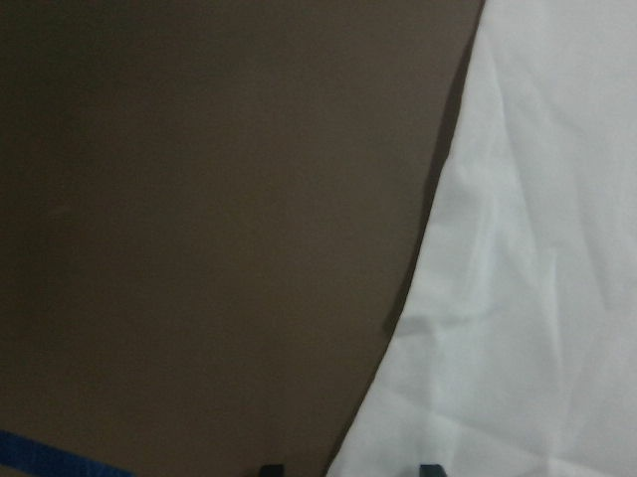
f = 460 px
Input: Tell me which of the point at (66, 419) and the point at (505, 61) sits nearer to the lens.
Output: The point at (66, 419) is nearer the lens.
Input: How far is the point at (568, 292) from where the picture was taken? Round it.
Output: 17 centimetres.
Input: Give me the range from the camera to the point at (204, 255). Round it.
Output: Approximately 16 centimetres.
